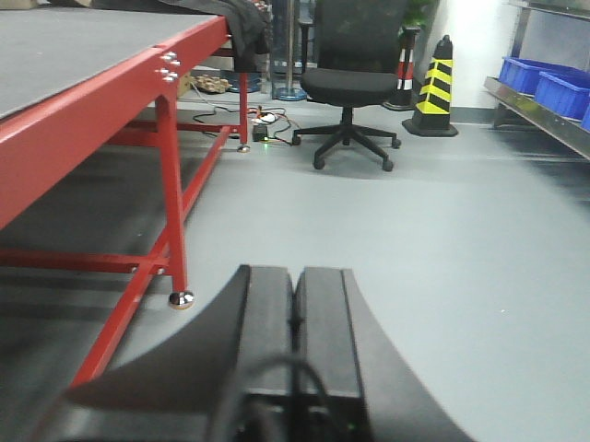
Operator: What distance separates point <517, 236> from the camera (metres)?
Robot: 1.870 metres
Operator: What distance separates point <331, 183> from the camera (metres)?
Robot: 2.280 metres
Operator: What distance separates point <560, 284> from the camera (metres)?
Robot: 1.581 metres
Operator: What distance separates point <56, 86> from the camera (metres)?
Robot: 0.699 metres
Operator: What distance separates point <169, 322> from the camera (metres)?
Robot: 1.349 metres
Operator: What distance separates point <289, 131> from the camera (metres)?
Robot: 2.976 metres
